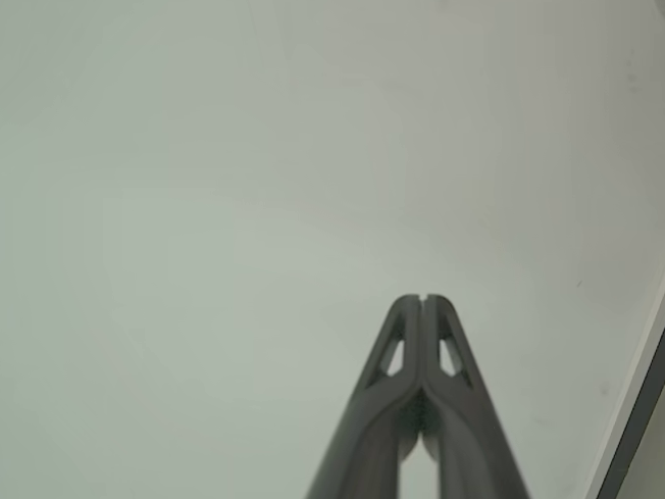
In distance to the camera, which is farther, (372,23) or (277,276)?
(277,276)

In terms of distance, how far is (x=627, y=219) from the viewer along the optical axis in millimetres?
620

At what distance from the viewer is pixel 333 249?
2.261 feet

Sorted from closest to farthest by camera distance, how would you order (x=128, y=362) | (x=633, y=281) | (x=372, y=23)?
(x=372, y=23), (x=633, y=281), (x=128, y=362)

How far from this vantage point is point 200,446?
34.32 inches

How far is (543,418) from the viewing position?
77.8 centimetres

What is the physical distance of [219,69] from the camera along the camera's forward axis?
0.607 metres

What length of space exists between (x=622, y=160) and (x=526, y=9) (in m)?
0.223

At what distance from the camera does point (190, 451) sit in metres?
0.880

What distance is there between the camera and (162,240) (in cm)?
71.0

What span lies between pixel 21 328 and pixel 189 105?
0.426 m

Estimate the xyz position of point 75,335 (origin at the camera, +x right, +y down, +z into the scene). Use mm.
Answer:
(-369, 127, 788)

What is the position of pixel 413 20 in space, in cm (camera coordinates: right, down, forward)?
(8.8, -25.3, 55.6)

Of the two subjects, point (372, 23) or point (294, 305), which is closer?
point (372, 23)

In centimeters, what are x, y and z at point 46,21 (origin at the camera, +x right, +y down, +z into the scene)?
(-30.7, -24.6, 60.7)

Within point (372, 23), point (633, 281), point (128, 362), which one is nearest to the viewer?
point (372, 23)

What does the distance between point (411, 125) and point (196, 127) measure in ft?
0.840

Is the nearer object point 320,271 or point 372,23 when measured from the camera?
point 372,23

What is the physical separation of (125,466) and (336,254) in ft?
1.813

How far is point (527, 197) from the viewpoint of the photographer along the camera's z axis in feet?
2.046

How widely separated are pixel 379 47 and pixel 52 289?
55.2cm

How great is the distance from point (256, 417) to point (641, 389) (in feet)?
2.071

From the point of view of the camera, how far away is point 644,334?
2.264 feet
